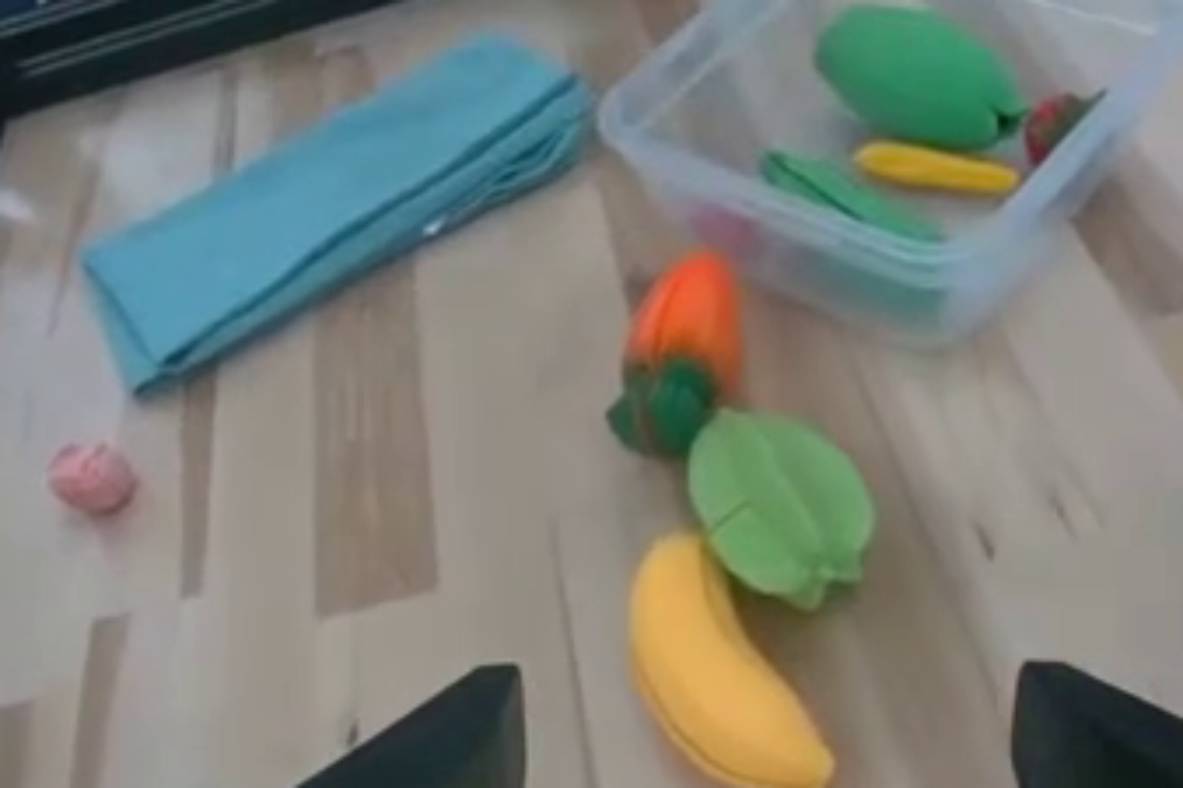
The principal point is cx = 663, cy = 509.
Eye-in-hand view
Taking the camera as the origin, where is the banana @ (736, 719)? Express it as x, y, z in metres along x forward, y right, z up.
[0.318, 0.019, -0.058]
